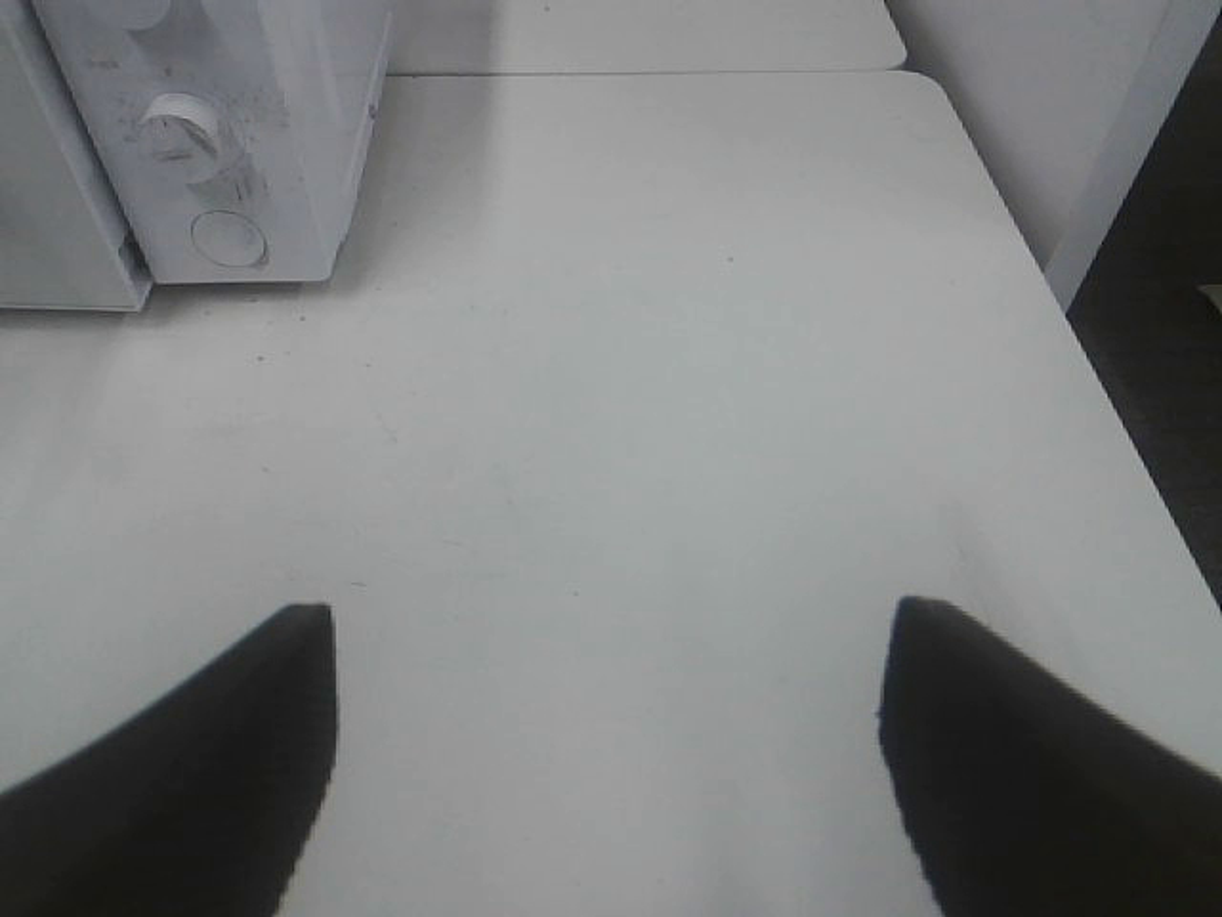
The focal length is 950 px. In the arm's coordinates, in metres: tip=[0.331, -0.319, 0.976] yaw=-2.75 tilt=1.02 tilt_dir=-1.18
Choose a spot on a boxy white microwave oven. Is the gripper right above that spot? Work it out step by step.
Boxy white microwave oven: at (184, 138)
Going straight down, the gripper lands: below the picture
Gap right in the picture ≈ -0.184 m
Gap up in the picture ≈ 0.315 m
Picture right, in the arm's axes = (cos(yaw), sin(yaw)) = (cos(-2.75), sin(-2.75)) = (-0.924, -0.382)
Picture up, in the arm's axes = (-sin(yaw), cos(yaw)) = (0.382, -0.924)
Move = gap right × picture right + gap up × picture up = -0.184 × (-0.924, -0.382) + 0.315 × (0.382, -0.924) = (0.290, -0.221) m
New position = tip + move = (0.331, -0.319) + (0.290, -0.221) = (0.621, -0.540) m
Distance to move = √(0.290² + (-0.221)²) = 0.365 m
Lined up (within 0.02 m)? 0.365 ≥ 0.02, so no
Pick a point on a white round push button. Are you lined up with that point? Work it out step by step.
White round push button: at (226, 237)
Going straight down, the gripper lands: below the picture
Gap right in the picture ≈ -0.188 m
Gap up in the picture ≈ 0.328 m
Picture right, in the arm's axes = (cos(yaw), sin(yaw)) = (cos(-2.75), sin(-2.75)) = (-0.924, -0.382)
Picture up, in the arm's axes = (-sin(yaw), cos(yaw)) = (0.382, -0.924)
Move = gap right × picture right + gap up × picture up = -0.188 × (-0.924, -0.382) + 0.328 × (0.382, -0.924) = (0.299, -0.231) m
New position = tip + move = (0.331, -0.319) + (0.299, -0.231) = (0.630, -0.550) m
Distance to move = √(0.299² + (-0.231)²) = 0.378 m
Lined up (within 0.02 m)? 0.378 ≥ 0.02, so no
